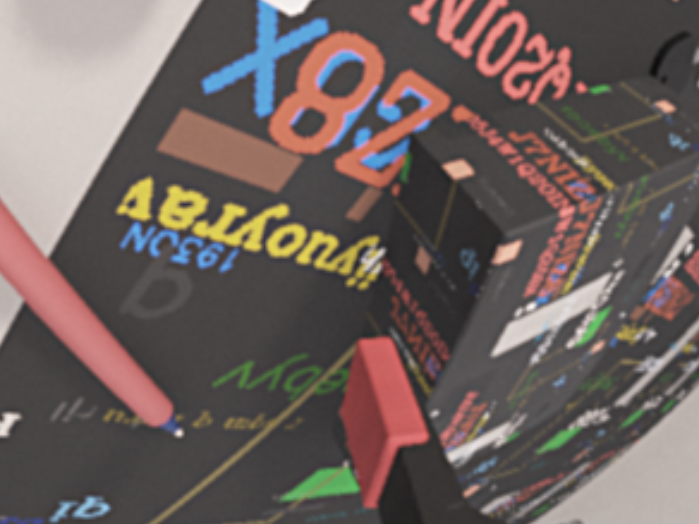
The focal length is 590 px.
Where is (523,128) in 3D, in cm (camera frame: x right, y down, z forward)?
(4.6, -3.3, 14.8)

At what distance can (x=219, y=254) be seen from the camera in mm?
140

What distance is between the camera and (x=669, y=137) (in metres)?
0.15

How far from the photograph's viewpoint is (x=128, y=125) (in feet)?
0.34

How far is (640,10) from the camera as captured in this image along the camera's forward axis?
157 mm

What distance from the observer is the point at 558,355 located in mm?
201

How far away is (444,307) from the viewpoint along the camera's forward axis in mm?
148

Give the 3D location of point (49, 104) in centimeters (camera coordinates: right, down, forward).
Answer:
(-5.2, -2.7, 9.1)

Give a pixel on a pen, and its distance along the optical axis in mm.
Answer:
[37,278], 106 mm

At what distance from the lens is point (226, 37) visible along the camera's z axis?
99 mm

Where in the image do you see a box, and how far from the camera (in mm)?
(532, 250), 130 mm

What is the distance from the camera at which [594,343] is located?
21.8cm
